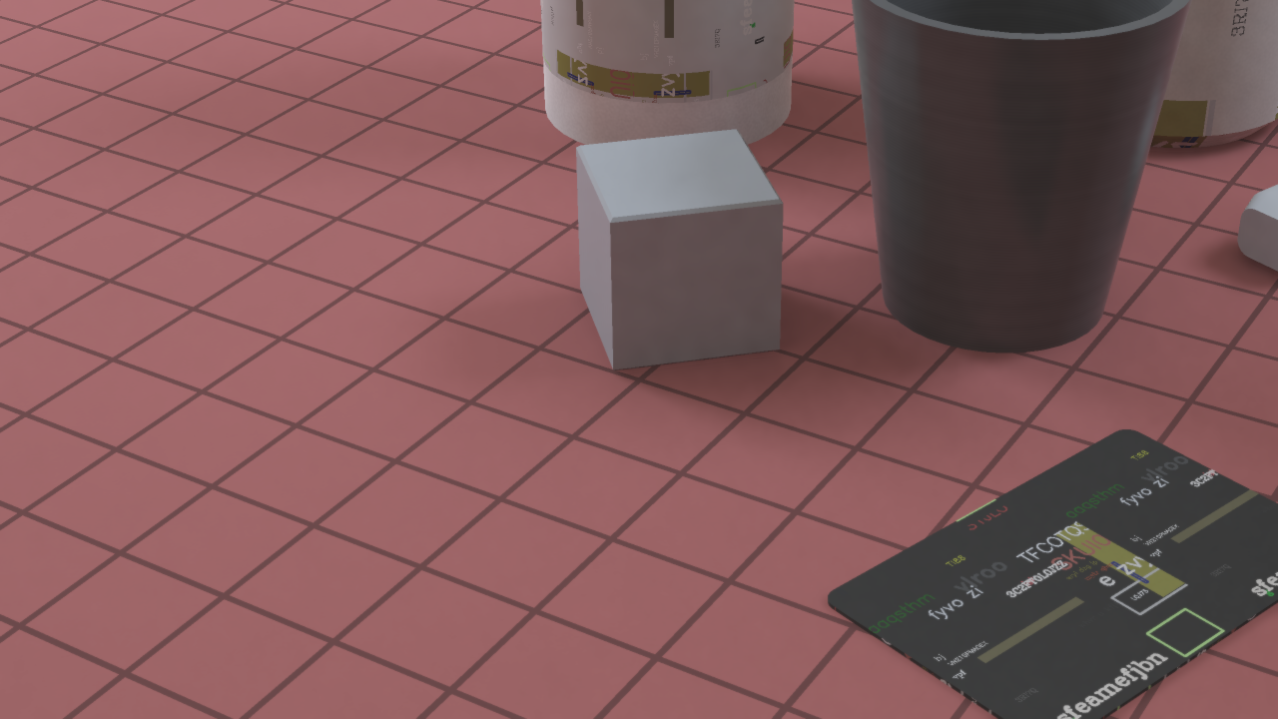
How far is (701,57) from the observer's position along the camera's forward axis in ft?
1.723

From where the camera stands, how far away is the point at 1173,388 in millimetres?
441

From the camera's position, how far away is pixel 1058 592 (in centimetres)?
38.1

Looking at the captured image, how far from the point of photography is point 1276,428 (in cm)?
42.8

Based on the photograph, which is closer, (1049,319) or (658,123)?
(1049,319)

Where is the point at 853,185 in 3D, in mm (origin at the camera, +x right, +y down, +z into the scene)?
(53, -43, 524)

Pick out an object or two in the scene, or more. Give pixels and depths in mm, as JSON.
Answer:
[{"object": "cube", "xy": [679, 249], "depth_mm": 437}]

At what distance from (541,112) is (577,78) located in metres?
0.028

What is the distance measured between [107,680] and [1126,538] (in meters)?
0.186

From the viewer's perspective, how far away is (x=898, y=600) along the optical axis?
380 mm

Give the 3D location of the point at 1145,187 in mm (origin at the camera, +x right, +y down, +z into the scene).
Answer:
(124, -42, 521)

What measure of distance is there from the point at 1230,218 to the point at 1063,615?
166 mm

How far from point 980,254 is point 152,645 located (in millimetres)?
184

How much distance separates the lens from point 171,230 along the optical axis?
1.665 ft

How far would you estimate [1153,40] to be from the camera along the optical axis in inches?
16.35

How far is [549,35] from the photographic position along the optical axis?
0.543 metres

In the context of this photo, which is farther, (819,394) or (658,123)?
(658,123)

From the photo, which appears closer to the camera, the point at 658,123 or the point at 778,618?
the point at 778,618
